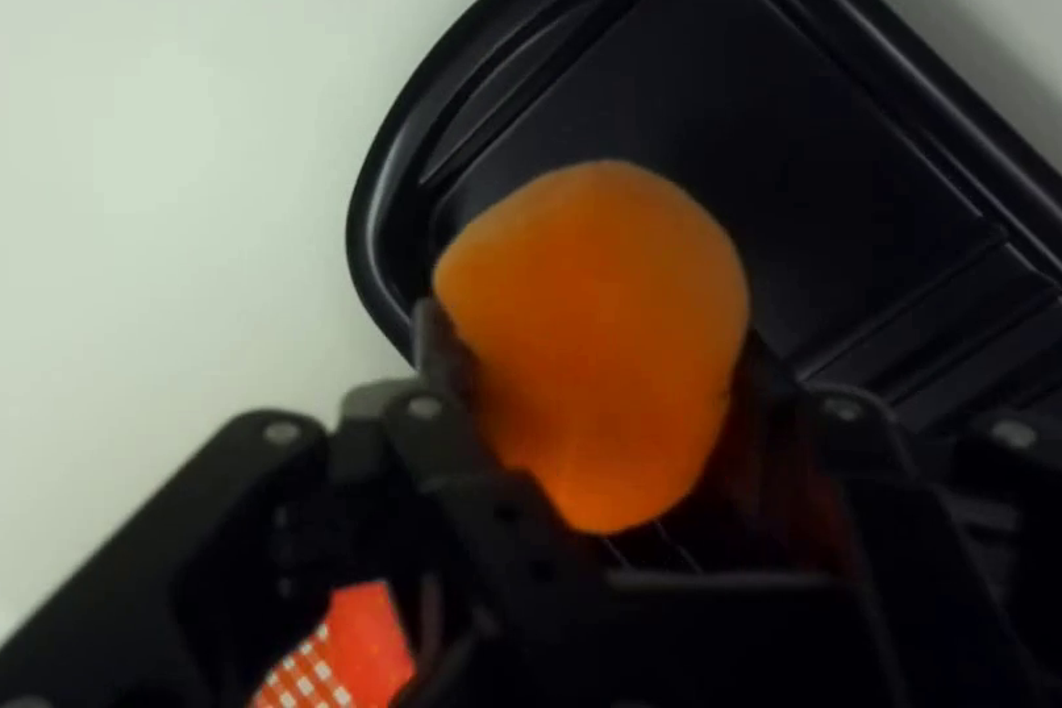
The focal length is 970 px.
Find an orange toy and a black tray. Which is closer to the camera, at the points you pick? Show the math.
Orange toy: pixel (590, 278), depth ≈ 15.6 cm
Black tray: pixel (683, 48), depth ≈ 26.9 cm
Depths: 15.6 < 26.9
Closer to the camera: orange toy
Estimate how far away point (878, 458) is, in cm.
11.1
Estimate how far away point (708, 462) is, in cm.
15.2
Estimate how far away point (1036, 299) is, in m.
0.249
